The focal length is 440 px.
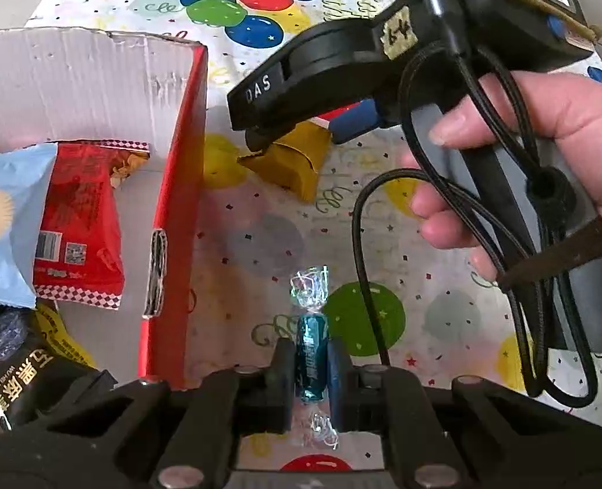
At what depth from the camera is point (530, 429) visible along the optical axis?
7.4cm

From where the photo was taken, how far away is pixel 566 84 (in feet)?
0.38

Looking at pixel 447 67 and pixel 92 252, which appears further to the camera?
pixel 92 252

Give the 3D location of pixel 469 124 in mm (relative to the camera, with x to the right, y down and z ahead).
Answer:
(55, -39, 131)

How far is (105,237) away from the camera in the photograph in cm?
19.7

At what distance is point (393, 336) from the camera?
249 millimetres

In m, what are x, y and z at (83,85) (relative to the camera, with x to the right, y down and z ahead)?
(-0.109, -0.080, 0.189)

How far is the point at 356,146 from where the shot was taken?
0.988 ft

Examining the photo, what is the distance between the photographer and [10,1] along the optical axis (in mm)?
304

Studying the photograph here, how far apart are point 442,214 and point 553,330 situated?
67 mm

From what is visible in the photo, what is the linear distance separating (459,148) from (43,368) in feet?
0.57

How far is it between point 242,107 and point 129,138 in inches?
3.19

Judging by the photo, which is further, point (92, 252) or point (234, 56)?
point (234, 56)

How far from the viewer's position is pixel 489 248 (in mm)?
156

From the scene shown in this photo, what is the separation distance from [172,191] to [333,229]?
0.463 ft

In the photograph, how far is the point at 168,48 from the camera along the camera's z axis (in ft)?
0.56

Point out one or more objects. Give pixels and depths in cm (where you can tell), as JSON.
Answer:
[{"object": "red cardboard box", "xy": [172, 218]}, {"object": "small teal wrapped candy", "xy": [311, 352], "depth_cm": 12.5}]

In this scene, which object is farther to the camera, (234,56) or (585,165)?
(234,56)
